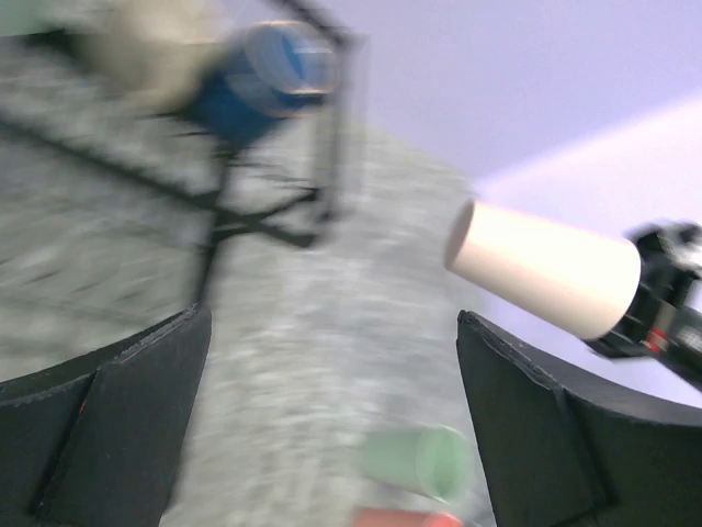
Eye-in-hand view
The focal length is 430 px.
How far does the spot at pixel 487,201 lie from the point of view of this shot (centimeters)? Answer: ~103.9 cm
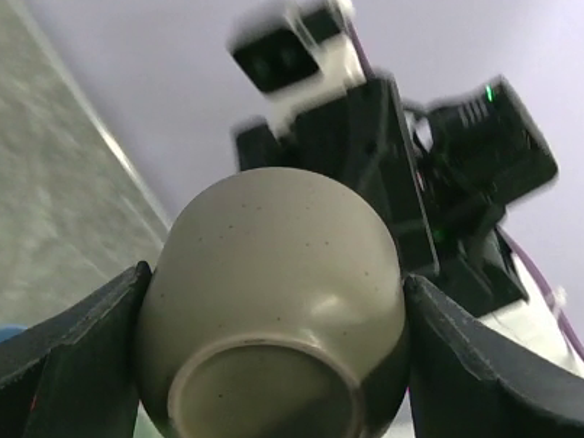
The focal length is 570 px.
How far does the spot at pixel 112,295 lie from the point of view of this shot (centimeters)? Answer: ~12.3 cm
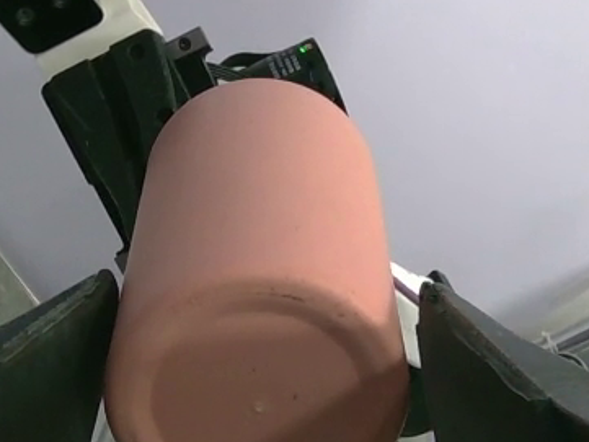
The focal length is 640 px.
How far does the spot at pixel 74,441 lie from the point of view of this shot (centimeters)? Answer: ~12.2 cm
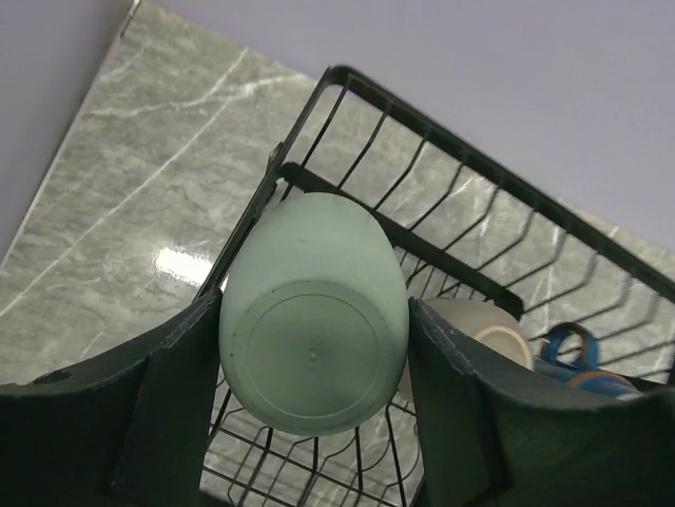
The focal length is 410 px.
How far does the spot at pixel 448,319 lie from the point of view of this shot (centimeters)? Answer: ~20.5 cm
